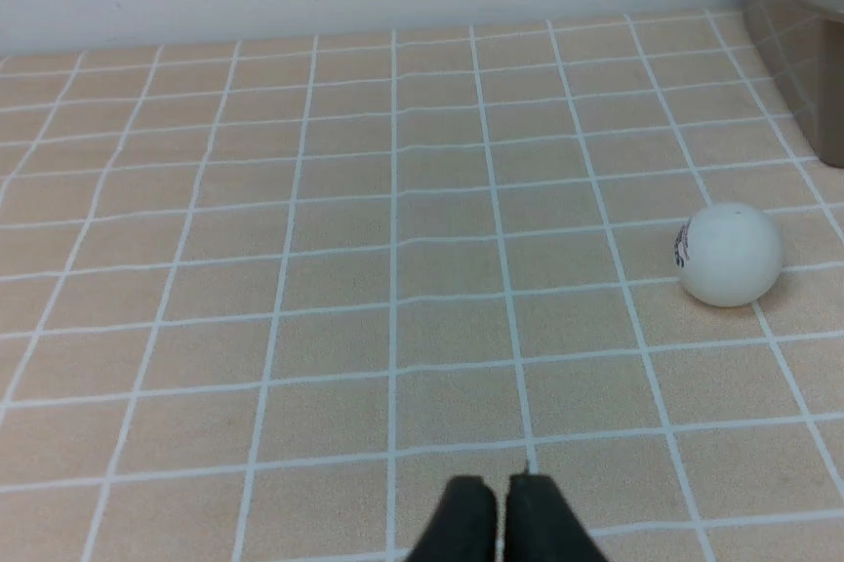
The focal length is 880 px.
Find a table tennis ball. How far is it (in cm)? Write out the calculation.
Pixel: (731, 245)
Edges: (674, 255), (783, 255)
Size in pixels = 783 − 674 = 109 px
Physical size ≈ 3.9 cm
Depth = focal length × physical size / size in pixels = 880 × 3.9 / 109 = 31.5 cm
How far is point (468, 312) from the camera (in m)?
0.356
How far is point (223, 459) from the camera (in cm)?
30.7
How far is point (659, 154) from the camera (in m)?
0.432
